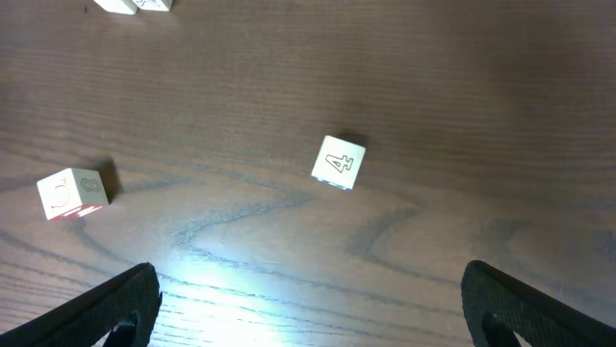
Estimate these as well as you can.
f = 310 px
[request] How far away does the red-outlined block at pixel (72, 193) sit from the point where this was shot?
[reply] around 0.230 metres
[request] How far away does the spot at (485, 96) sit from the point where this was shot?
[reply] around 0.239 metres
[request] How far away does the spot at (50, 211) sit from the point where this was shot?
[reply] around 0.231 metres
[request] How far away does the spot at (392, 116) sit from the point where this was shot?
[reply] around 0.244 metres
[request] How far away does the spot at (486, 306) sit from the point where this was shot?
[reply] around 0.079 metres
